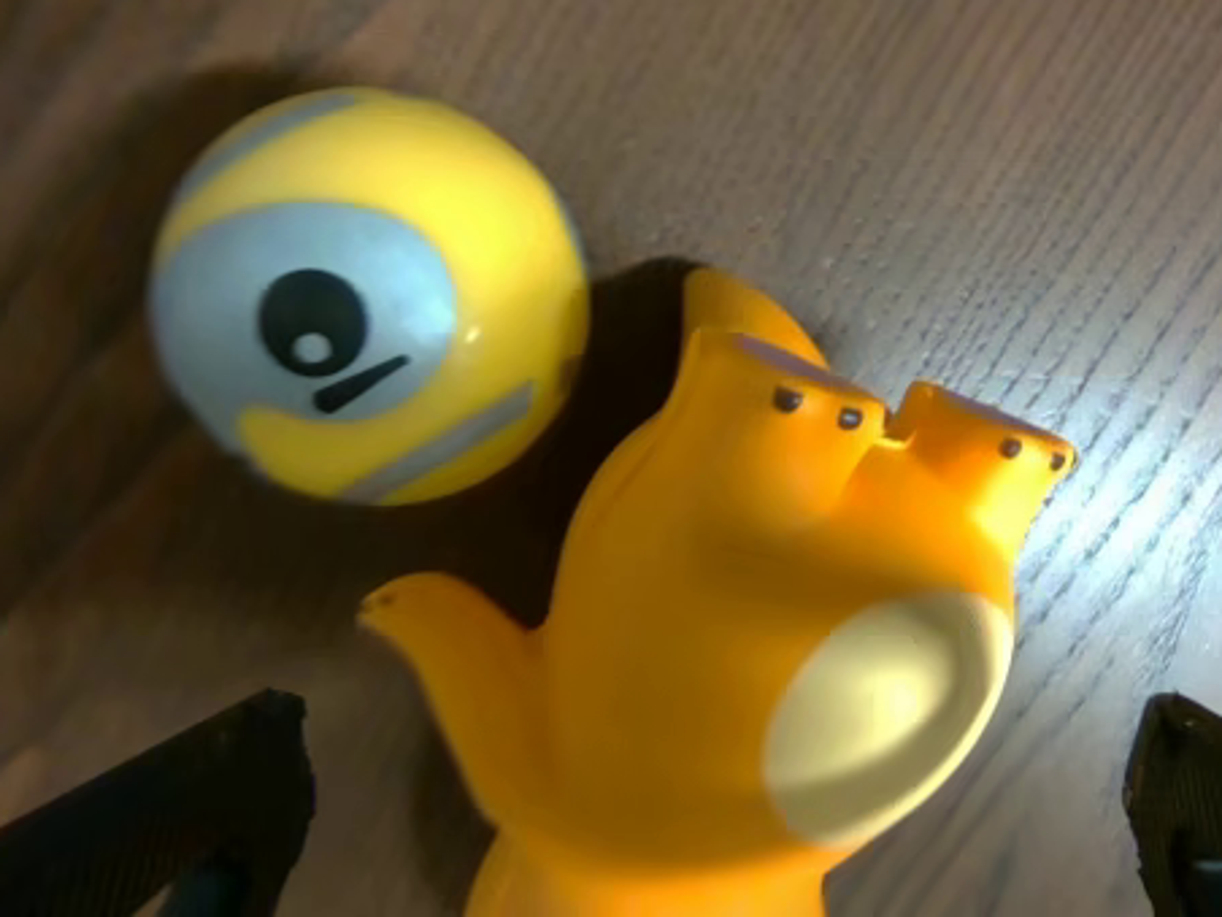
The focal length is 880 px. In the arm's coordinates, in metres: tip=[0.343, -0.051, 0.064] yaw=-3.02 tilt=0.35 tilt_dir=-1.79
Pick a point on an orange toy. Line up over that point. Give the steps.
Orange toy: at (739, 704)
Spot straight below the gripper: (689, 705)
Gap right in the image: about 0.006 m
Gap up in the image: about 0.000 m
Image right, in the arm's axes = (cos(yaw), sin(yaw)) = (cos(-3.02), sin(-3.02)) = (-0.993, -0.121)
Image up, in the arm's axes = (-sin(yaw), cos(yaw)) = (0.121, -0.993)
Move = gap right * image right + gap up * image up = 0.006 * (-0.993, -0.121) + 0.000 * (0.121, -0.993) = (-0.006, -0.001) m
New position = tip + move = (0.343, -0.051) + (-0.006, -0.001) = (0.337, -0.052) m
Distance to move = sqrt((-0.006)^2 + (-0.001)^2) = 0.006 m
Already lined up (within 0.02 m)? 0.006 < 0.02, so yes
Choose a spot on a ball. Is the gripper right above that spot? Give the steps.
Ball: at (366, 293)
Spot straight below the gripper: (689, 705)
Gap right in the image: about -0.037 m
Gap up in the image: about 0.049 m
Image right, in the arm's axes = (cos(yaw), sin(yaw)) = (cos(-3.02), sin(-3.02)) = (-0.993, -0.121)
Image up, in the arm's axes = (-sin(yaw), cos(yaw)) = (0.121, -0.993)
Move = gap right * image right + gap up * image up = -0.037 * (-0.993, -0.121) + 0.049 * (0.121, -0.993) = (0.043, -0.044) m
New position = tip + move = (0.343, -0.051) + (0.043, -0.044) = (0.386, -0.095) m
Distance to move = sqrt(0.043^2 + (-0.044)^2) = 0.062 m
Lined up (within 0.02 m)? 0.062 >= 0.02, so no
